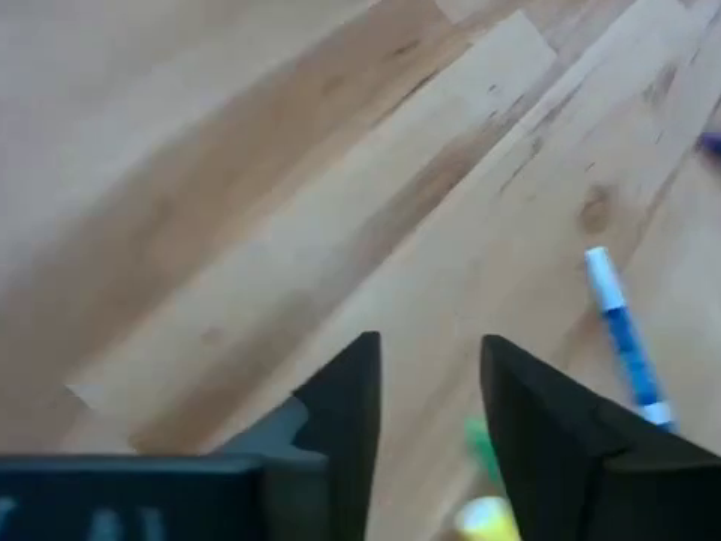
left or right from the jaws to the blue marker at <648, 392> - right
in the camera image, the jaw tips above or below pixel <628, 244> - below
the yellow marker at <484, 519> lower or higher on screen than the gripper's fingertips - lower
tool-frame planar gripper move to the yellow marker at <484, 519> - right: 2.2 centimetres, then down: 9.0 centimetres
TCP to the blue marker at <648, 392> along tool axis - 10.6 centimetres
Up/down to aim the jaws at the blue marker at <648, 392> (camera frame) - down
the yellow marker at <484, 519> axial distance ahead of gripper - 4.1 centimetres
